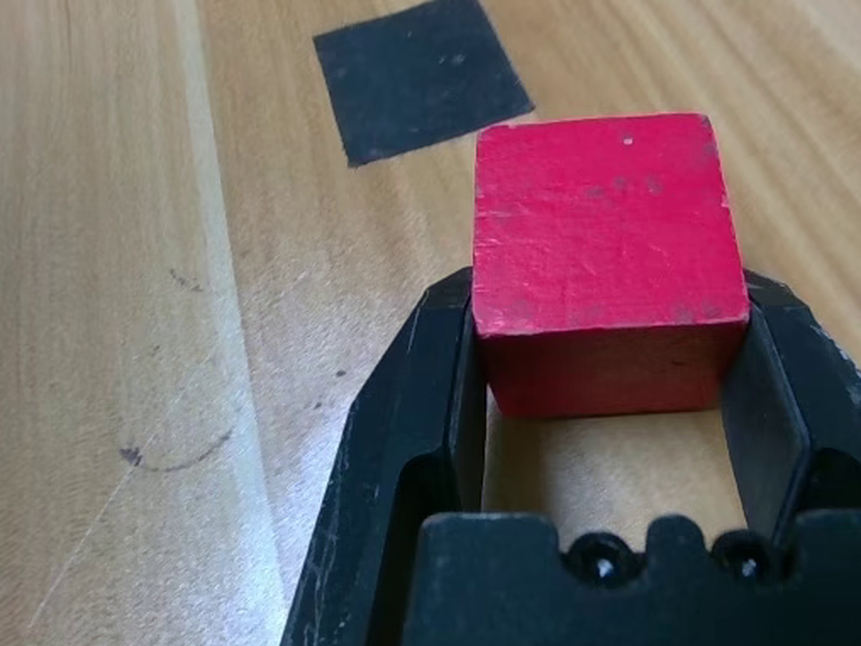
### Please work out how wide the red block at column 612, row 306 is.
0.040 meters

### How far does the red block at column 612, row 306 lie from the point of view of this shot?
0.096 meters

